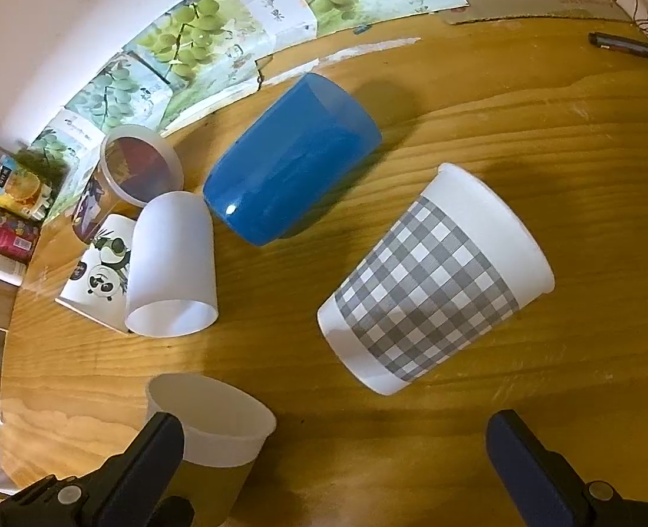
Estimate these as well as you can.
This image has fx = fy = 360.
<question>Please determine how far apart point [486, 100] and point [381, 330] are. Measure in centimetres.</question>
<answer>approx. 18.6 centimetres</answer>
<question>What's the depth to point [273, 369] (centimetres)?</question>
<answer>approx. 20.9 centimetres</answer>
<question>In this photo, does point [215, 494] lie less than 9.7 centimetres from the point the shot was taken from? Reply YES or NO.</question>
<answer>NO</answer>
